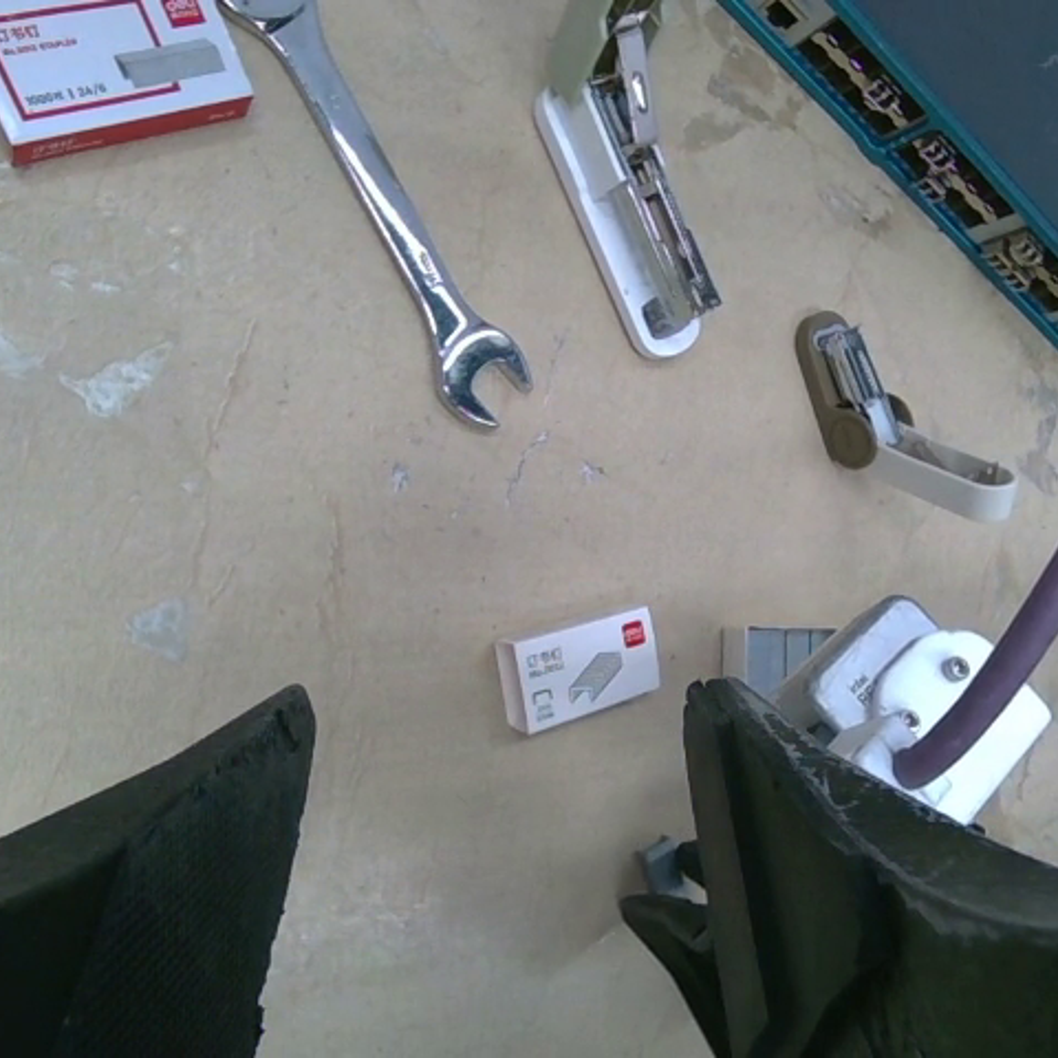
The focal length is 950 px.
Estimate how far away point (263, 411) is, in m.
0.286
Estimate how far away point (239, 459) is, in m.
0.282
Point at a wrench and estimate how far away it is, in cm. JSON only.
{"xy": [347, 133], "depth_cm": 29.8}
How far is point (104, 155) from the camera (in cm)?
26.6
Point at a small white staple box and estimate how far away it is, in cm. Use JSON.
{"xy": [587, 666], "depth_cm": 32.0}
